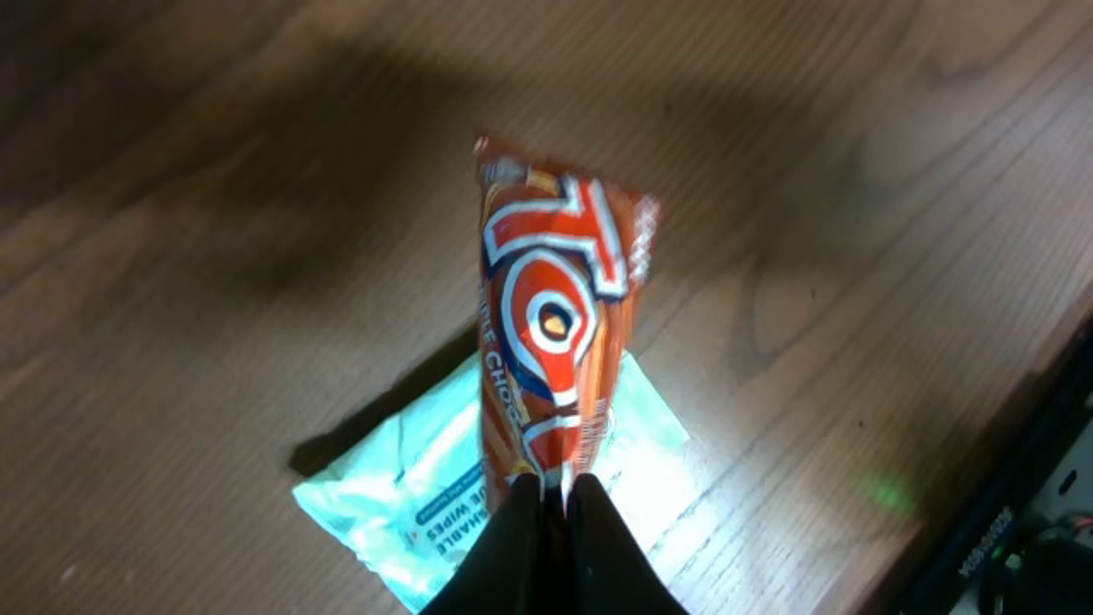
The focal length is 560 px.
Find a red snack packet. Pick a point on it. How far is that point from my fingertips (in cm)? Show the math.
Where the fingertips would meet: at (544, 504), depth: about 9.5 cm
Red snack packet: at (567, 228), depth: about 10.5 cm
Forward = object depth - fingertip depth = 10.5 - 9.5 = 1.0 cm
Right of the fingertips: about 0.4 cm
Down from the fingertips: about -4.9 cm
Distance = sqrt(forward^2 + right^2 + down^2) = sqrt(1.0^2 + 0.4^2 + (-4.9)^2) = 5.0 cm
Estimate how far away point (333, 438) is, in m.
0.210
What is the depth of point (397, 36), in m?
0.200
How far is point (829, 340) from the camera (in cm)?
27.3
